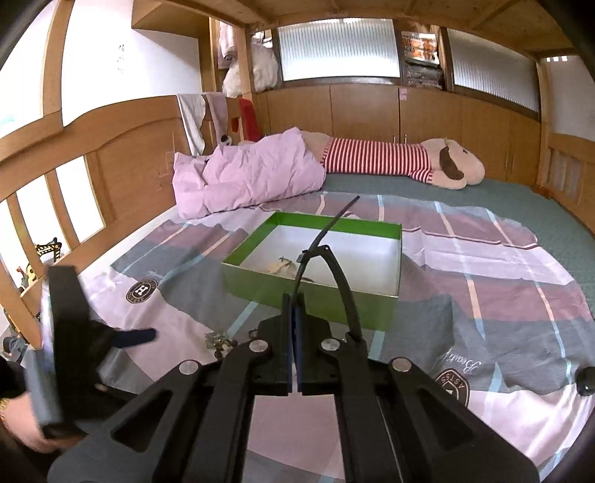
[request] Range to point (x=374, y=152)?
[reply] 96.5 cm
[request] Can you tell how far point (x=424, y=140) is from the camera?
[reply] 102.2 cm
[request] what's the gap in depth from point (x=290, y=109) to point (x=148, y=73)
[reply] 27.4 cm
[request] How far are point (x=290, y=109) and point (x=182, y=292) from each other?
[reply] 117.7 cm
